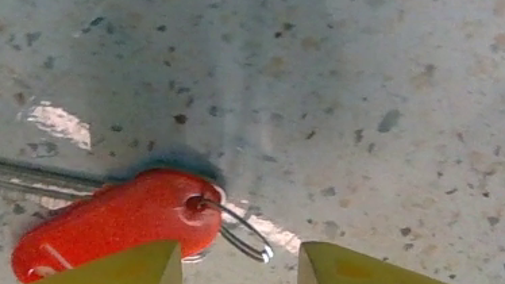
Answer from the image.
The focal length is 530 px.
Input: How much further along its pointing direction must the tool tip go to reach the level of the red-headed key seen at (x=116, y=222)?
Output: About 0.013m along the axis.
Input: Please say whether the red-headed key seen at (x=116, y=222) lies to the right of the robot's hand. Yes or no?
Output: No
